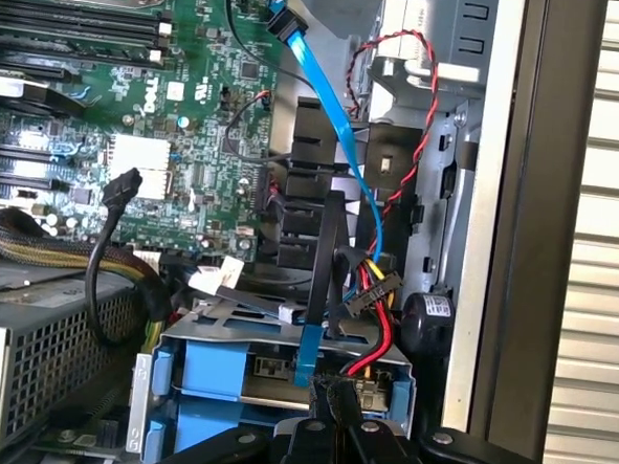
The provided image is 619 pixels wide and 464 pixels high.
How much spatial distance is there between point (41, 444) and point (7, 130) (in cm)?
23.8

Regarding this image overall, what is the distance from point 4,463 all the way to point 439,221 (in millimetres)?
237

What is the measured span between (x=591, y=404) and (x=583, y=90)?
29.6 cm

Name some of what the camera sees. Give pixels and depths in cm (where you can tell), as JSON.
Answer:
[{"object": "blue cable", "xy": [341, 124]}, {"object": "disk", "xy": [270, 367], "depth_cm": 18.3}]

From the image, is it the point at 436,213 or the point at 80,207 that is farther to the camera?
the point at 80,207

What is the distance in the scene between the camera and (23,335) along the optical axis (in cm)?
17.3

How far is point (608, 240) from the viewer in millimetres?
345

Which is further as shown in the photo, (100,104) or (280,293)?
(100,104)

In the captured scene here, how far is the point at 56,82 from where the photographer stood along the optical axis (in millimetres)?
304

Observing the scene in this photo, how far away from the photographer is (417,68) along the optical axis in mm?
172

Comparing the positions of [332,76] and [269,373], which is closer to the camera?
[269,373]

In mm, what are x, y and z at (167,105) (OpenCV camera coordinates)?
(-108, -96, 311)

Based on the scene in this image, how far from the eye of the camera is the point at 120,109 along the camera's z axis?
309 mm

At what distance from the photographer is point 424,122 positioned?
235 millimetres

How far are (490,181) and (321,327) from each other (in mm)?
91

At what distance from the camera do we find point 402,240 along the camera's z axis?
231 mm

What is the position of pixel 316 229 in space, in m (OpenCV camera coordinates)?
(0.004, -0.001, 0.238)

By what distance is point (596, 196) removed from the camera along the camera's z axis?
34.5cm
